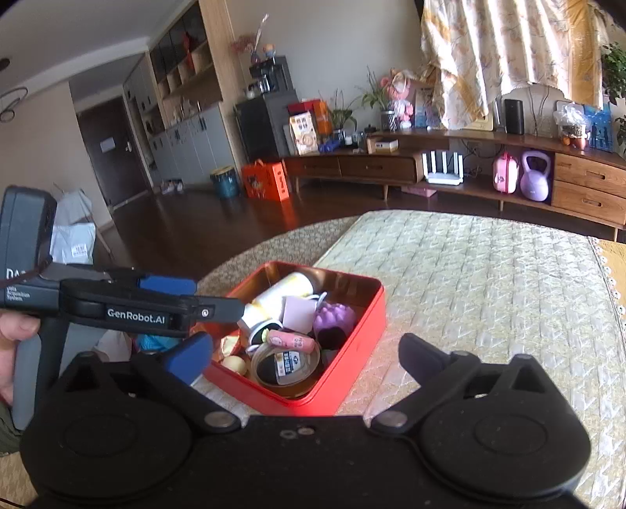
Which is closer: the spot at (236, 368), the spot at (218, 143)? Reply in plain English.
That's the spot at (236, 368).

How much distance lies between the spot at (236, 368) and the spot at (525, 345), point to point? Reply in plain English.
It comes to 34.0 centimetres.

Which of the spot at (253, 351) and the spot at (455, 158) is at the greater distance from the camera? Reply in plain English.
The spot at (455, 158).

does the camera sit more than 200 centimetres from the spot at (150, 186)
yes

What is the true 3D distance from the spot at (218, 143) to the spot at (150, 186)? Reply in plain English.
The distance is about 258.9 centimetres.

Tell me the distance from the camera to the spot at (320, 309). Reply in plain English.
33.5 centimetres from the camera.

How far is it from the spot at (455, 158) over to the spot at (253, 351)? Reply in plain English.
approx 173.6 centimetres

